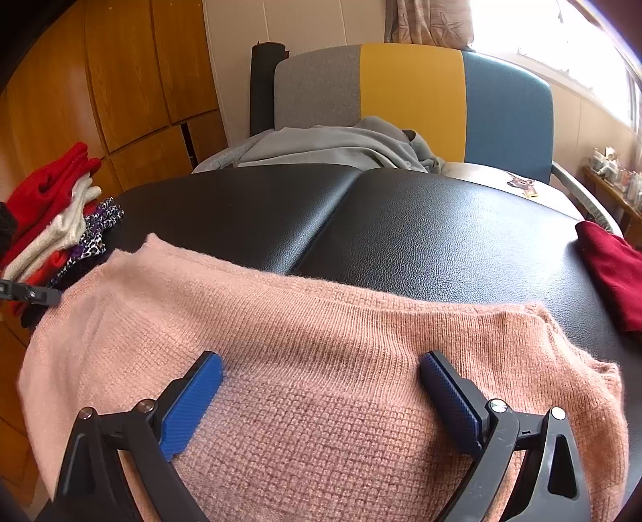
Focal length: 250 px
Camera-to-pixel (x=333, y=188) range? Roughly 0.340 m.
Does pixel (x=217, y=131) or pixel (x=419, y=202) sit farther from the camera? Pixel (x=217, y=131).
What's the distance between pixel (x=270, y=176) and pixel (x=400, y=126)? Roughly 0.588 m.
